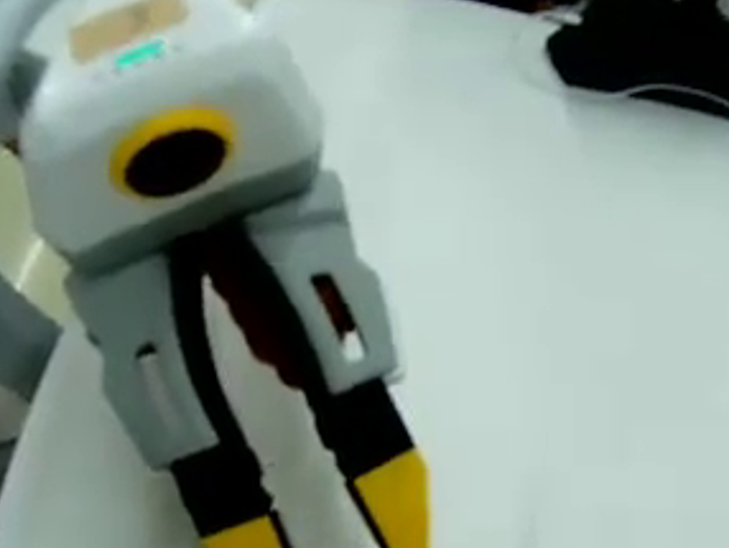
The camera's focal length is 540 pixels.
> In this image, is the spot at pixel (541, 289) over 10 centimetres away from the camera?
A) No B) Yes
B)
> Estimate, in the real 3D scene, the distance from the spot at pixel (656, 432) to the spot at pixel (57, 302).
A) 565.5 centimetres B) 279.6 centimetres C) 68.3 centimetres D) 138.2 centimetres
D)
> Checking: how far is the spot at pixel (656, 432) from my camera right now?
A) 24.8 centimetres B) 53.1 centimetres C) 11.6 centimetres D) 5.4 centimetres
A)
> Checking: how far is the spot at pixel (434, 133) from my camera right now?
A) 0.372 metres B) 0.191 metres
A)
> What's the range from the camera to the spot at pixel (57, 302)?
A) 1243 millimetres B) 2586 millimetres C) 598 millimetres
A)
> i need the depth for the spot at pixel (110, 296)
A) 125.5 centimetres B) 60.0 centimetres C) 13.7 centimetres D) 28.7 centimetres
C)
